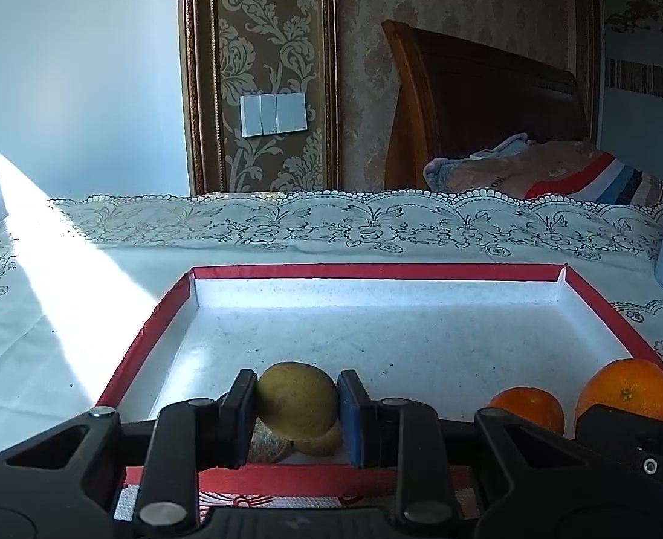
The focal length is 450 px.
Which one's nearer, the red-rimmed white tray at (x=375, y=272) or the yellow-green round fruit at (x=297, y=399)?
When the red-rimmed white tray at (x=375, y=272) and the yellow-green round fruit at (x=297, y=399) are compared by distance to the camera, the closer is the yellow-green round fruit.
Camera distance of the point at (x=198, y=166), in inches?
As far as I can tell, the point at (x=198, y=166) is 33.5 inches from the camera.
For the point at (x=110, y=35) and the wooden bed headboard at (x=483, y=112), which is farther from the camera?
Of the point at (x=110, y=35) and the wooden bed headboard at (x=483, y=112), the more remote from the camera is the wooden bed headboard at (x=483, y=112).
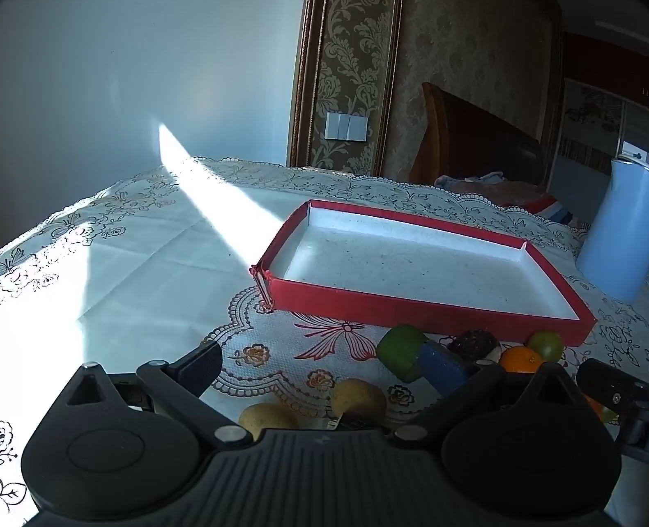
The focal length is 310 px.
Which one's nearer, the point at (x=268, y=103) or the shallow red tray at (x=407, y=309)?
When the point at (x=268, y=103) and the shallow red tray at (x=407, y=309) are compared by distance to the camera, the closer is the shallow red tray at (x=407, y=309).
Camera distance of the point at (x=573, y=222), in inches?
As far as I can tell, the point at (x=573, y=222) is 65.4 inches from the camera.
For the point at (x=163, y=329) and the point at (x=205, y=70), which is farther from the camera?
Of the point at (x=163, y=329) and the point at (x=205, y=70), the more remote from the camera is the point at (x=205, y=70).
